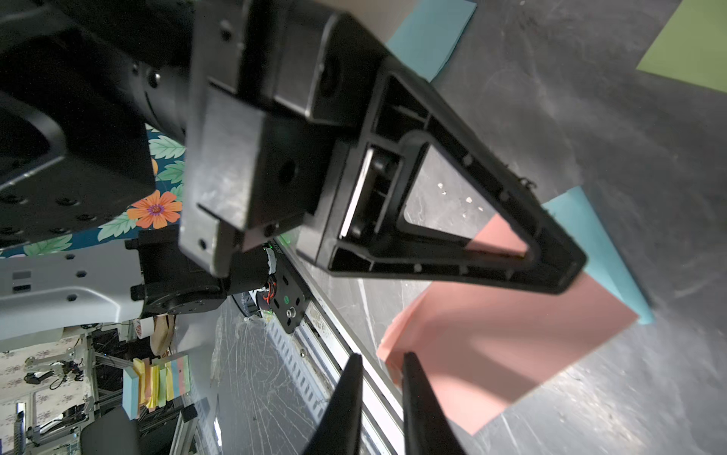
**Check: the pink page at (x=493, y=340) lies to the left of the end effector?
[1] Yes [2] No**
2

